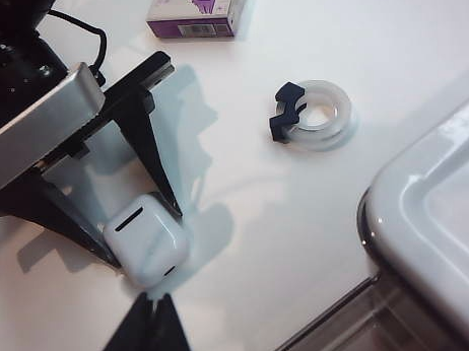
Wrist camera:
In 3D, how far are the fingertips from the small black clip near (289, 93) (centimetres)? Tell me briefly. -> Straight-line range from the fingertips to the small black clip near (289, 93): 24.3 centimetres.
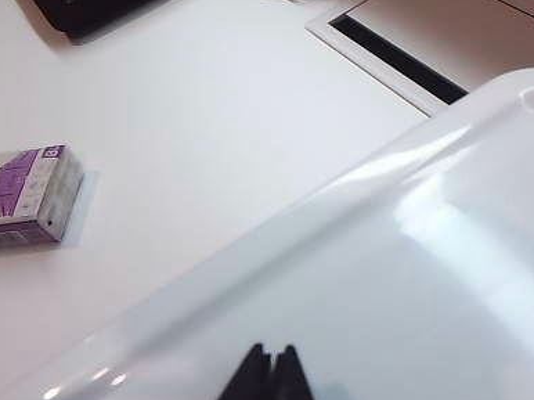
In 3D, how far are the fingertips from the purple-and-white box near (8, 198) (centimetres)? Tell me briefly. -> Straight-line range from the fingertips to the purple-and-white box near (8, 198): 29.6 centimetres.
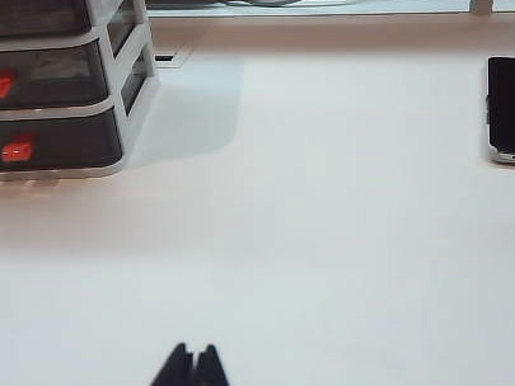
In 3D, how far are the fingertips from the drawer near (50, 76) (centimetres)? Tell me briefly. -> Straight-line range from the fingertips to the drawer near (50, 76): 32.2 centimetres.
